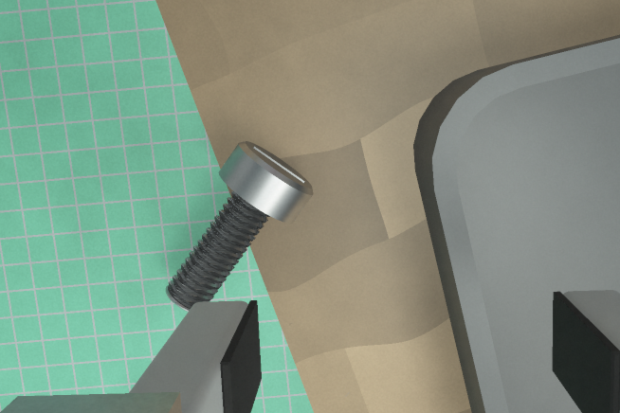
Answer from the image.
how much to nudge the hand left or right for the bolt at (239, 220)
left by 1.9 inches
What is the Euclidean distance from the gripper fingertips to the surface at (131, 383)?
about 5.5 inches
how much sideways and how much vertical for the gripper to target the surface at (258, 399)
left by 1.9 inches, then down by 2.4 inches
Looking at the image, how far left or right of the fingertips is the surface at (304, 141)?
left by 1.2 inches
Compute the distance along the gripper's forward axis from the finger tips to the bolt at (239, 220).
about 2.6 inches
